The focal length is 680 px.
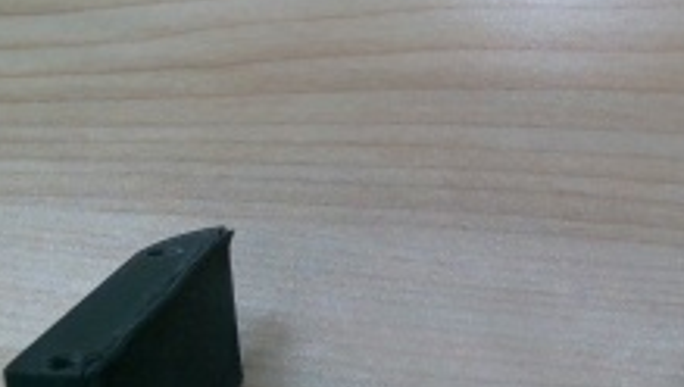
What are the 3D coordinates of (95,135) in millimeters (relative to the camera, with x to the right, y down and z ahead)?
(-42, -10, 126)

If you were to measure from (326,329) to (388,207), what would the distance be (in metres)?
0.022

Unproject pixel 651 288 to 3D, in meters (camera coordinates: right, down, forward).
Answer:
(0.047, 0.014, 0.097)

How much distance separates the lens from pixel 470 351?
0.315 feet

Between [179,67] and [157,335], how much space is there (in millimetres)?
74

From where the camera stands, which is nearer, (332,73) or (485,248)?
(485,248)

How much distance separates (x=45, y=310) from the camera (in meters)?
0.110

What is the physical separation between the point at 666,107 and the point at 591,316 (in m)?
0.043

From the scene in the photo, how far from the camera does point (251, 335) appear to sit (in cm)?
10.2

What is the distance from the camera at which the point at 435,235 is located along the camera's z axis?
0.107 meters

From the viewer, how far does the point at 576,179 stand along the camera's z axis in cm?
10.8

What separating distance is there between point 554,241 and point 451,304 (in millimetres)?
19

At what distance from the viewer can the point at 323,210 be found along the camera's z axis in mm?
112

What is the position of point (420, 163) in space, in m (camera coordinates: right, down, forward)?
(0.013, -0.005, 0.114)

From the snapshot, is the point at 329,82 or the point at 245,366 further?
the point at 329,82

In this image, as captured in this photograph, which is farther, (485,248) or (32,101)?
(32,101)

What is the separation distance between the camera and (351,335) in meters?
0.100

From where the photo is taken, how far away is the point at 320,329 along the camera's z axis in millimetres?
101

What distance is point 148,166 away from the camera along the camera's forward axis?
0.398 ft

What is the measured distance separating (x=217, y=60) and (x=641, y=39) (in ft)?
0.260
